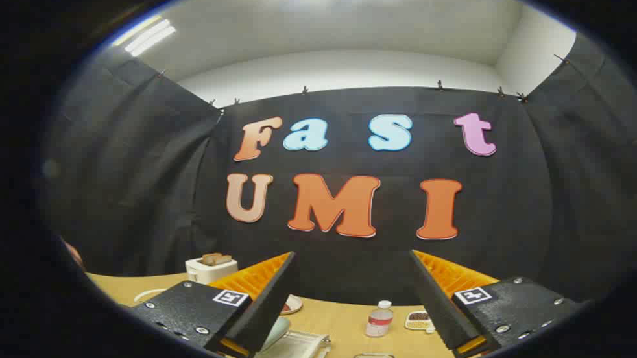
30 cm: is the wooden table at (341, 322) farther than that from the camera?
(a) No
(b) Yes
(b)
How much further from the lens than the small plastic bottle at (379, 319) is the white toaster at (210, 272)?
(a) 10.2 cm
(b) 21.7 cm
(b)
Is the small dish at (291, 305) further back in the scene than point (207, 57)?
(a) No
(b) Yes
(a)
Out of point (427, 100) and point (266, 46), which is closer in?
(a) point (266, 46)
(b) point (427, 100)
(b)
Which one is more in the foreground, point (272, 55) or point (522, 177)?
(a) point (522, 177)
(b) point (272, 55)
(a)
Report the point-to-point distance between the wooden table at (341, 322) and point (270, 117).
(a) 99.7 cm
(b) 50.9 cm
(a)
